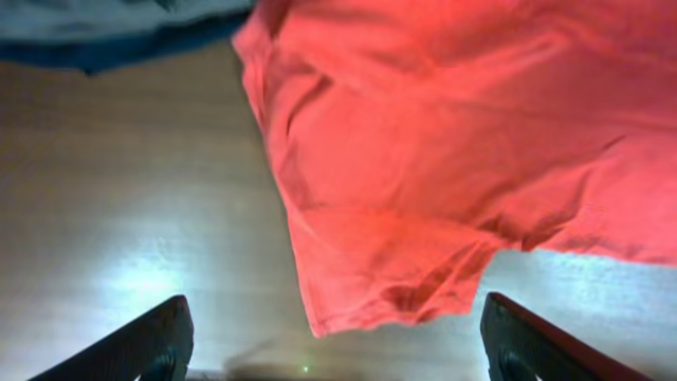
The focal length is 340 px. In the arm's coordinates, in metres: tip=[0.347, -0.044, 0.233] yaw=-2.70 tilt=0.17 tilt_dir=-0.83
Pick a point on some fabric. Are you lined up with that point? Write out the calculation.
Fabric: at (467, 118)
Where the gripper would land: (351, 153)
Gap right in the image ≈ 0.105 m
Gap up in the image ≈ 0.035 m
Image right, in the arm's axes = (cos(yaw), sin(yaw)) = (cos(-2.70), sin(-2.70)) = (-0.904, -0.427)
Image up, in the arm's axes = (-sin(yaw), cos(yaw)) = (0.427, -0.904)
Move = gap right × image right + gap up × image up = 0.105 × (-0.904, -0.427) + 0.035 × (0.427, -0.904) = (-0.080, -0.076) m
Target = tip + move = (0.347, -0.044) + (-0.080, -0.076) = (0.267, -0.120) m
Distance to move = √((-0.080)² + (-0.076)²) = 0.110 m
Lined up (within 0.02 m)? 0.110 ≥ 0.02, so no
